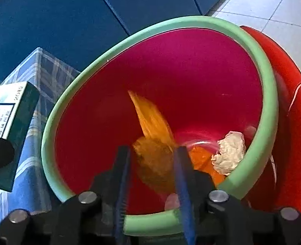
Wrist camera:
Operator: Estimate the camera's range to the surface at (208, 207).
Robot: 7.8 cm
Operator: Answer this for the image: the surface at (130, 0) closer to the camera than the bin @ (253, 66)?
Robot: no
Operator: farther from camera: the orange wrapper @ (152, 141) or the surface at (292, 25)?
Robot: the surface at (292, 25)
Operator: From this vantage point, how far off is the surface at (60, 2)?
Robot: 64.1 cm
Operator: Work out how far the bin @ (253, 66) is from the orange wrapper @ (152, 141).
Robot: 13.1 cm
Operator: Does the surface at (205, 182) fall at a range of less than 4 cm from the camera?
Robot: no
